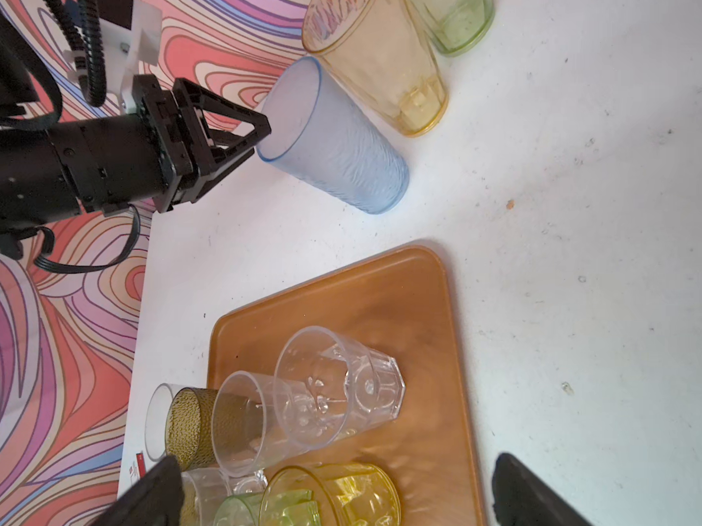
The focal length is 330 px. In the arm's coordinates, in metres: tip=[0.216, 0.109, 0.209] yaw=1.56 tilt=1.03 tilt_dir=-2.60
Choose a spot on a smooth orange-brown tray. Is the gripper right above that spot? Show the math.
Smooth orange-brown tray: at (381, 301)
Spot straight below the gripper: (512, 434)
Offset right in the picture ≈ -0.098 m
Offset up in the picture ≈ 0.112 m
Picture right, in the arm's axes = (cos(yaw), sin(yaw)) = (cos(1.56), sin(1.56)) = (0.011, 1.000)
Picture up, in the arm's axes = (-sin(yaw), cos(yaw)) = (-1.000, 0.011)
Move = offset right × picture right + offset up × picture up = -0.098 × (0.011, 1.000) + 0.112 × (-1.000, 0.011) = (-0.113, -0.097) m
Target = tip + move = (0.216, 0.109) + (-0.113, -0.097) = (0.103, 0.012) m
Length of the move = √((-0.113)² + (-0.097)²) = 0.149 m
Lined up (within 0.02 m)? 0.149 ≥ 0.02, so no
